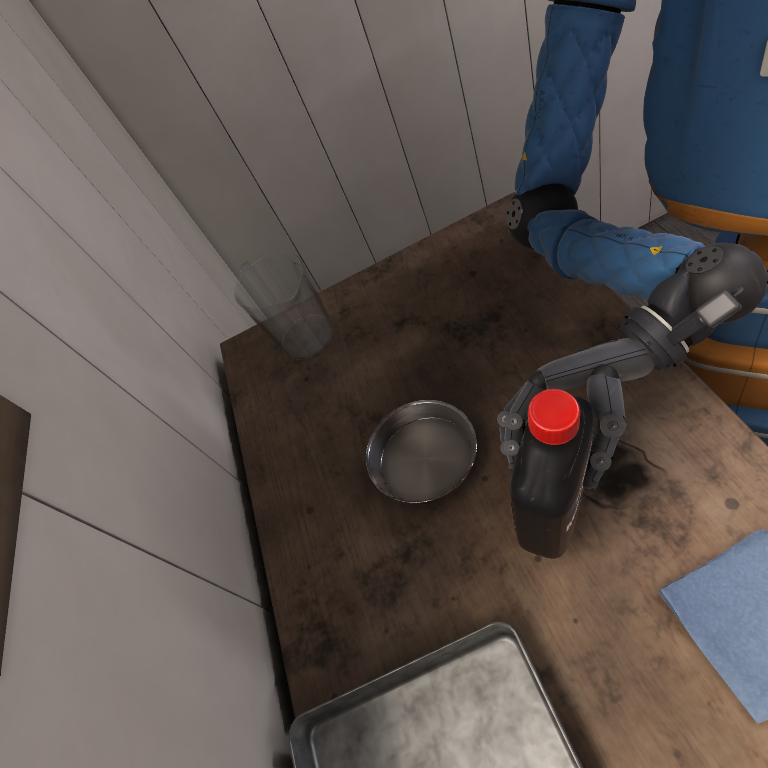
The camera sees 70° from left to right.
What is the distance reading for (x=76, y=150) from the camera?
882 mm

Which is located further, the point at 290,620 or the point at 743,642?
the point at 290,620

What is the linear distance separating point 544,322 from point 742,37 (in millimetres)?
388

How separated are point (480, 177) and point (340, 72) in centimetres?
52.9

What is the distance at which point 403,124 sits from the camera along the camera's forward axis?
1.416 m

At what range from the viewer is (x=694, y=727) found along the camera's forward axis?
0.501 metres

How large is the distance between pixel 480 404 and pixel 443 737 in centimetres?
40.2

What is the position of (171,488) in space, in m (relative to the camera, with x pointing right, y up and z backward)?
(-0.256, -0.126, -0.654)

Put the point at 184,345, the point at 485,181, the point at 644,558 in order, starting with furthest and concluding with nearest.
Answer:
1. the point at 485,181
2. the point at 184,345
3. the point at 644,558

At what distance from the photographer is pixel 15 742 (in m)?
0.331

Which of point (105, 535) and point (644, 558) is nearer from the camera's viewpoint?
point (105, 535)

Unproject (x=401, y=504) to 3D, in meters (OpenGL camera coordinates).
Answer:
(0.023, -0.160, -0.720)

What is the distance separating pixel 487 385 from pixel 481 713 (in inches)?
16.02

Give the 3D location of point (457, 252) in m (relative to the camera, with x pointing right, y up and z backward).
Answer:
(0.129, 0.232, -0.956)

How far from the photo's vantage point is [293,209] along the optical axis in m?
1.484

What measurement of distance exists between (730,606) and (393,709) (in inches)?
14.24

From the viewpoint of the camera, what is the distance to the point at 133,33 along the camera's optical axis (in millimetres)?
1096

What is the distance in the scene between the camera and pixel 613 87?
5.053 ft

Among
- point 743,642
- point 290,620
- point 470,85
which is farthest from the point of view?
point 470,85

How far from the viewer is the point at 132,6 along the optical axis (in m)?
1.065

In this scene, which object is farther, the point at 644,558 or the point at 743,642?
the point at 644,558

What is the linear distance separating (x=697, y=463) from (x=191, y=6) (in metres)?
1.230

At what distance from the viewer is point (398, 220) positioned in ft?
5.318
